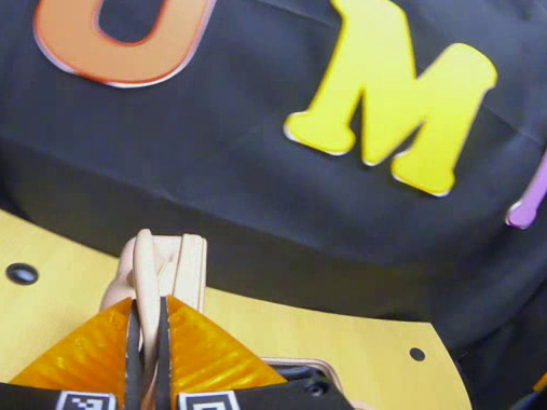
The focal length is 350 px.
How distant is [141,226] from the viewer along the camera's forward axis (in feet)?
1.69

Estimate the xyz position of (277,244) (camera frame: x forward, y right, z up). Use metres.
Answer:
(0.560, 0.009, -0.073)

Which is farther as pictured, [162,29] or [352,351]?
[352,351]

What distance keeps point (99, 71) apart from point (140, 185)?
0.663 ft

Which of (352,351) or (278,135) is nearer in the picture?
(278,135)

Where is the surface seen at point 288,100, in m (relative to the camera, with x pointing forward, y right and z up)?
(0.470, 0.027, 0.165)

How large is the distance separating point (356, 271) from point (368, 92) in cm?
35.0

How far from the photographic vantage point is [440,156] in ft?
1.79

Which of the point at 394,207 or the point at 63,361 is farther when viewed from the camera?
the point at 394,207

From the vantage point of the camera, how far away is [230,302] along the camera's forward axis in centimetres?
59.5

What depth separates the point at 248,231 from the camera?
1.770 feet

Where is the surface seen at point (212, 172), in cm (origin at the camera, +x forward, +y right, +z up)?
(49.1, -8.9, 5.4)

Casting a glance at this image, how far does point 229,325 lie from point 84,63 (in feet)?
1.71

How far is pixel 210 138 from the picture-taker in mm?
471

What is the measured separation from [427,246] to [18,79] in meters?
0.79

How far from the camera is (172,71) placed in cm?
42.1

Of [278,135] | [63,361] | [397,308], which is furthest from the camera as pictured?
[397,308]

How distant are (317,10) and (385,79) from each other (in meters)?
0.15

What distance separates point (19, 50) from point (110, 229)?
1.195 ft

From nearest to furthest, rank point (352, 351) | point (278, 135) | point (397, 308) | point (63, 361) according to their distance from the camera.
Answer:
point (63, 361), point (278, 135), point (352, 351), point (397, 308)

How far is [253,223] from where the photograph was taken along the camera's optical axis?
534mm

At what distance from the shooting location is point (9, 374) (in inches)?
9.93

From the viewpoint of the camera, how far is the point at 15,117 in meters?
0.39
